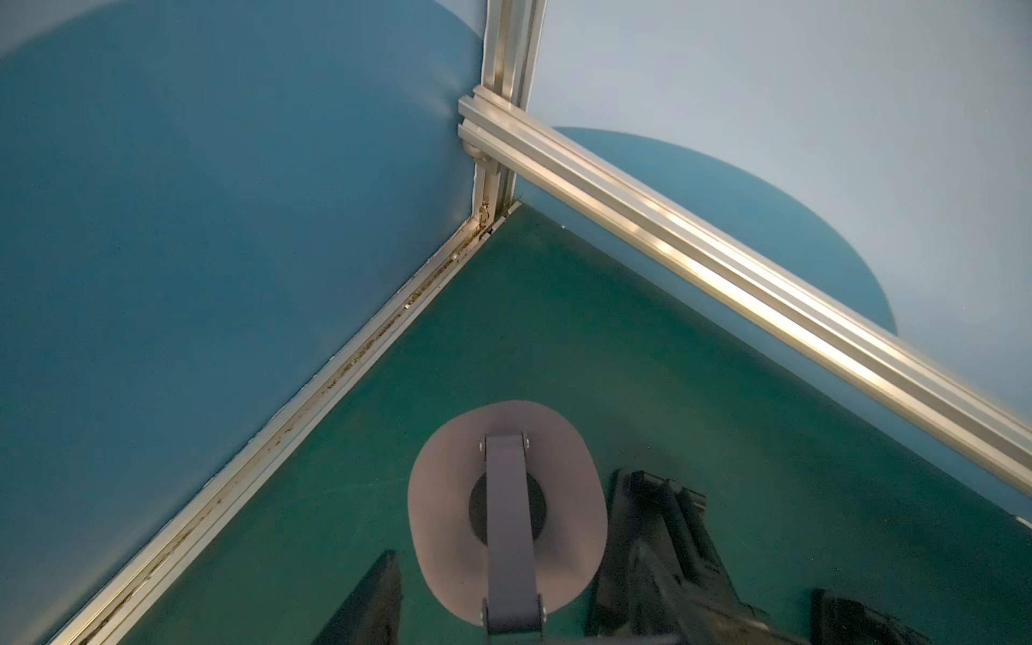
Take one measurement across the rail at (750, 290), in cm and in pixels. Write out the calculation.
Actual span ≈ 4.3 cm
Edges: (737, 312), (769, 261)
Span in pixels = √((769 − 737)² + (312 − 261)²) = 60 px
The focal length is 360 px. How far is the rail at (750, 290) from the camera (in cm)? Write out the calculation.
Depth = focal length × actual span / span in pixels = 360 × 4.3 / 60 = 25.8 cm
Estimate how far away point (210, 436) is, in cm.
22.4
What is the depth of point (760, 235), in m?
0.278
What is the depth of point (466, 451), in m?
0.158
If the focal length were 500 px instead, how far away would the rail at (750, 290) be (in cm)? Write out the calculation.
Depth = focal length × actual span / span in pixels = 500 × 4.3 / 60 = 35.8 cm
